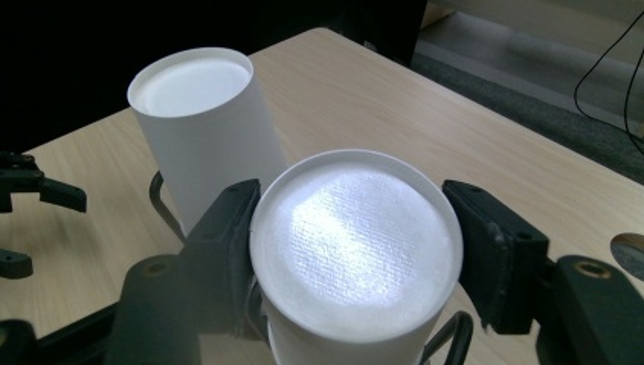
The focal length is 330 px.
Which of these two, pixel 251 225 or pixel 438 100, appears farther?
pixel 438 100

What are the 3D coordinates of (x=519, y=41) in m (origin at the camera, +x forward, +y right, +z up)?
(1.680, 1.007, 0.716)

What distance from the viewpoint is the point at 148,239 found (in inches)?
12.89

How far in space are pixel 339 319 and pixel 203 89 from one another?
0.113 meters

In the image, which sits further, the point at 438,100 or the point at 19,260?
the point at 438,100

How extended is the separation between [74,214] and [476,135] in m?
0.463

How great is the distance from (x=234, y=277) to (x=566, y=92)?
1.764 metres

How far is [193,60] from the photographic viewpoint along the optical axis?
0.522 feet

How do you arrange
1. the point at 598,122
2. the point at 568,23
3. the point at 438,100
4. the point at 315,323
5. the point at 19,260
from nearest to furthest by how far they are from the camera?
1. the point at 315,323
2. the point at 19,260
3. the point at 438,100
4. the point at 568,23
5. the point at 598,122

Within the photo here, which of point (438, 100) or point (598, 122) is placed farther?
point (598, 122)

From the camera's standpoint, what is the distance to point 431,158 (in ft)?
1.227

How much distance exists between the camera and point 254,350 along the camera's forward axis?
0.828 feet

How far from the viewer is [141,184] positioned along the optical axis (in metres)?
0.377

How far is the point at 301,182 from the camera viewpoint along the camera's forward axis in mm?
89

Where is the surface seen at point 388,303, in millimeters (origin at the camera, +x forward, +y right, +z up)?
(72, 14, -26)

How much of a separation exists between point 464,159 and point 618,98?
146.8cm

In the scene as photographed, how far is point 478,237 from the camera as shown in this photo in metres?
0.080

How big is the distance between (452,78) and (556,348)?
1.757 m

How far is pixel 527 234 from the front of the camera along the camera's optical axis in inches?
2.78

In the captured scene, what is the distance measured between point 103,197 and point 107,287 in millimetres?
117

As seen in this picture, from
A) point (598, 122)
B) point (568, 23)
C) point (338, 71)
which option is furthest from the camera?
point (598, 122)

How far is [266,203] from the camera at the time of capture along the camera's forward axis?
85 millimetres

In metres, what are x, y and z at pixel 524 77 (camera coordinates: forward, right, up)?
(1.511, 0.926, 0.483)
